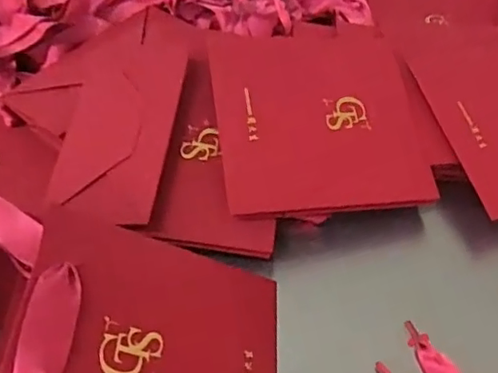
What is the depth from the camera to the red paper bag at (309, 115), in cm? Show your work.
Opposite edges: (218, 128), (417, 128)
True size across the view ≈ 13.9 cm
Size in the image = 417 - 218 = 199 px
Focal length ≈ 570 px
Distance = focal length × true size / size in the image = 570 × 13.9 / 199 = 39.8 cm
